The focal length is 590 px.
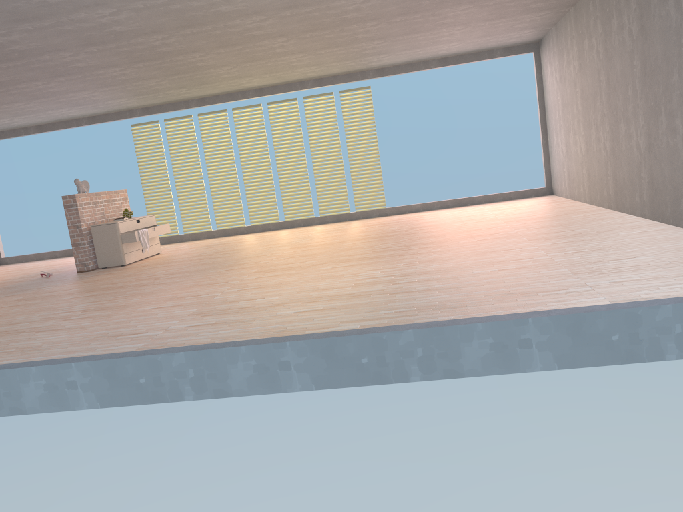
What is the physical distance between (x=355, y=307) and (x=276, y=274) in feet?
6.27

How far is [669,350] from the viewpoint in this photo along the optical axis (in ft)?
7.96

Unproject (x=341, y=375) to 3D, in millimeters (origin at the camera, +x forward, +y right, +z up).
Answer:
(2635, -1, -533)

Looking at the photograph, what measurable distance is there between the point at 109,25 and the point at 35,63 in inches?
59.8

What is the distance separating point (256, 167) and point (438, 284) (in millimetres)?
6984

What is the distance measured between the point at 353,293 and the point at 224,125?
7100 millimetres

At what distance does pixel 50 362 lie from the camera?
2.87 m

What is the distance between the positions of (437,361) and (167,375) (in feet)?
4.08

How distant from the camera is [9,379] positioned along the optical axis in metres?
2.86

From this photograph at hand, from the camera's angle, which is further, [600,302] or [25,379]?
[600,302]

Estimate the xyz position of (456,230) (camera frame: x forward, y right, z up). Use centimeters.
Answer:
(691, 135, 30)

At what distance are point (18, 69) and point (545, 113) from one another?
24.9ft

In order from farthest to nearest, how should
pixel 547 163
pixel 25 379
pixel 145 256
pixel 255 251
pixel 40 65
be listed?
pixel 547 163, pixel 145 256, pixel 255 251, pixel 40 65, pixel 25 379

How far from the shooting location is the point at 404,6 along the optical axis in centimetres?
621

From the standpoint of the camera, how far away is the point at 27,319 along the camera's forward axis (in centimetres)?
497

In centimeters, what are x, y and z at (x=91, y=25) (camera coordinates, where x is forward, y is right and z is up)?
(535, -226, 209)

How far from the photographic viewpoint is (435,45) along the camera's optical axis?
859 cm

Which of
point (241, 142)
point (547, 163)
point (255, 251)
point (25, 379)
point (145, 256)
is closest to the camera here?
point (25, 379)

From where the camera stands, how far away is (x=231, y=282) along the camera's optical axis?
214 inches

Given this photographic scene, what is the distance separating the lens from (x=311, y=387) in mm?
2661

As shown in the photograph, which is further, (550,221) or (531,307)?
(550,221)

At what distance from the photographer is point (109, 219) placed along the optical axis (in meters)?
8.66

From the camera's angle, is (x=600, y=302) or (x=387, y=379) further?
(x=600, y=302)
